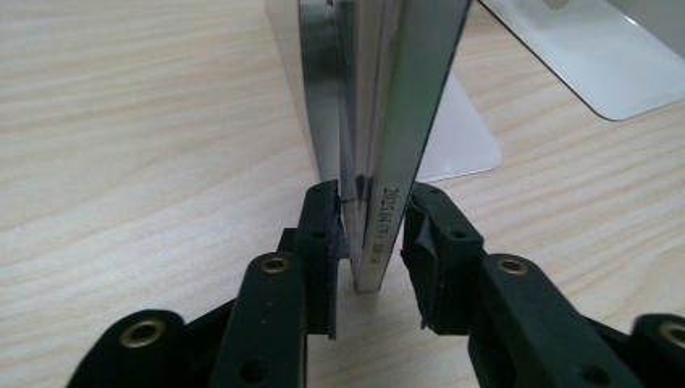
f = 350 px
Input: How far away does the surface at (205, 324) sit from the point where this was shot, in mm? Just the number.
Output: 65
Input: How far away does the surface at (411, 299) sit from the point where this was shot, in mm? Just the number.
Output: 121
Input: How far away does the surface at (144, 149) sit from the point where this was shot, in mm? Just the number.
Output: 145
Input: How far away does the surface at (249, 162) sit from the point where this was shot, in mm? Just the number.
Output: 146
Input: How far away does the surface at (327, 261) sit from the point where this was shot, in mm? Just the number.
Output: 73
Input: How far away does the surface at (223, 112) sit from the point where this was shot, in mm? Just the number.
Output: 159
Input: Tell me the distance between the camera and the surface at (138, 112). [mm] Just the number.
Output: 156
